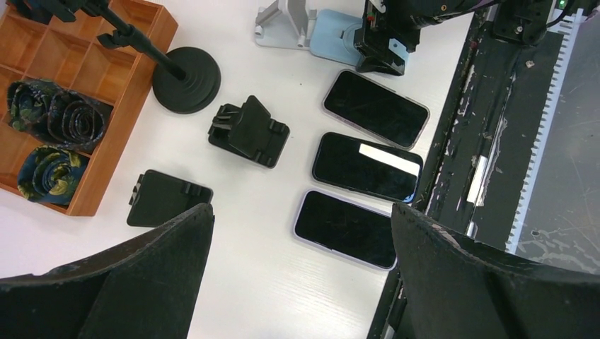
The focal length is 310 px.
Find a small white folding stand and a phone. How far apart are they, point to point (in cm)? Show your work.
Small white folding stand: at (292, 27), depth: about 43.5 cm
Phone: at (386, 114), depth: about 45.1 cm
Difference in the image plane: about 18.4 cm
Depth difference = 45.1 - 43.5 = 1.6 cm
Distance = sqrt(difference in the image plane^2 + depth difference^2) = sqrt(18.4^2 + 1.6^2) = 18.5 cm
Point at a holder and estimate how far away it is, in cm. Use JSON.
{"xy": [246, 133], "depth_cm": 39.5}
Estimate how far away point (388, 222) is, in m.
0.42
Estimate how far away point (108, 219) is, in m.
0.47
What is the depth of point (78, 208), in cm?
44.1
